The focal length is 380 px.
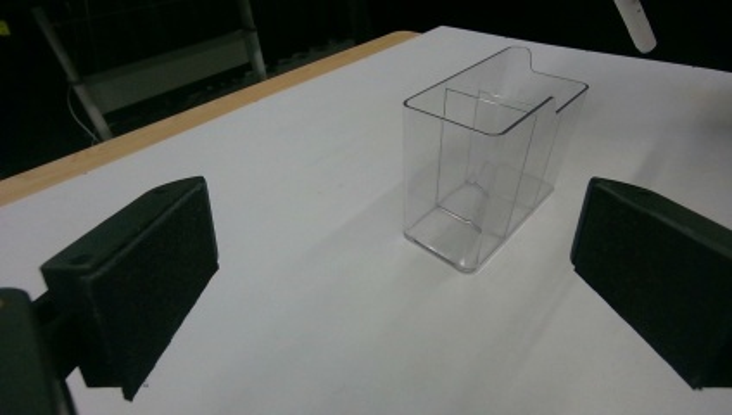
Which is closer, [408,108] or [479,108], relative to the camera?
[408,108]

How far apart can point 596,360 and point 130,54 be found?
2.036 meters

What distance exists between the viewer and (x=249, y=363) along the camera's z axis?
0.206 meters

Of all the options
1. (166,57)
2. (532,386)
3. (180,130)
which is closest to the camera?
(532,386)

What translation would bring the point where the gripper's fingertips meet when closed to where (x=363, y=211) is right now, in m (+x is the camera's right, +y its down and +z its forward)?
(-0.012, 0.001, 0.190)

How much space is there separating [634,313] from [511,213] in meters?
0.179

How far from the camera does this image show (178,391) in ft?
0.646

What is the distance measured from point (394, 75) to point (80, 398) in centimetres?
48.3

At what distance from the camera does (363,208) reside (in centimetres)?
30.6

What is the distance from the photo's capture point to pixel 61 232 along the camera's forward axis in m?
0.307

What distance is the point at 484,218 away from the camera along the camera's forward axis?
0.703 ft

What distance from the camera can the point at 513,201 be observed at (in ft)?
0.784

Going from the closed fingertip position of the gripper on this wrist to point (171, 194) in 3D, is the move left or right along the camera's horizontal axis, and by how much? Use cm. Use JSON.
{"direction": "left", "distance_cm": 5.0}

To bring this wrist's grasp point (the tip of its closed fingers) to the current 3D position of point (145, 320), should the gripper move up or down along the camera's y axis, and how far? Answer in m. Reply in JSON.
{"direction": "down", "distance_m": 0.018}

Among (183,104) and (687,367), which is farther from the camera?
(183,104)

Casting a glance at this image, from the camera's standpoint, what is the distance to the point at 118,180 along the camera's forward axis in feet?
1.190

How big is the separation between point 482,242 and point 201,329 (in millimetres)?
179

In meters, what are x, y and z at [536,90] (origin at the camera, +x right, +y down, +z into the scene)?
(0.126, -0.086, 0.276)

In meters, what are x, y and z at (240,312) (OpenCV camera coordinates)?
(-0.079, 0.065, 0.234)

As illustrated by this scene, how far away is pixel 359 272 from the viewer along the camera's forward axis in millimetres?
253

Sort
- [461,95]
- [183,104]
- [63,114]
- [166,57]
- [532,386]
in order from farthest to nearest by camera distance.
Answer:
[183,104], [166,57], [63,114], [461,95], [532,386]

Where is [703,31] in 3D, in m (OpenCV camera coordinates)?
(0.556, -0.290, 0.615)

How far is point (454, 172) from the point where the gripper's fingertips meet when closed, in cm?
10.7

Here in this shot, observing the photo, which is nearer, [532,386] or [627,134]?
[532,386]

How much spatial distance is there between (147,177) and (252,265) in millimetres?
181

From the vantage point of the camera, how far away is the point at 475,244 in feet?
0.752
